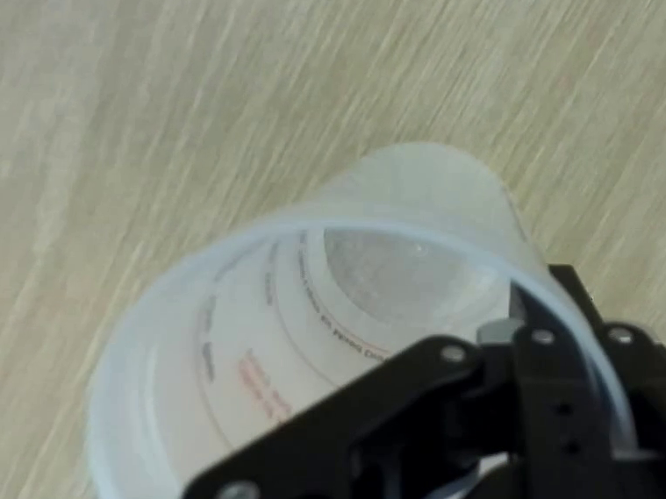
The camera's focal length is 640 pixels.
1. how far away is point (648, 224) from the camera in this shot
It's roughly 208 mm from the lens.
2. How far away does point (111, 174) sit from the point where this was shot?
It's about 210 mm away.
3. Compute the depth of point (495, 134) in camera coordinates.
202 mm, roughly.
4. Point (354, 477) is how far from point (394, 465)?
Straight line: 12 mm.
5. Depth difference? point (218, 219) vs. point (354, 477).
Looks like 118 mm.
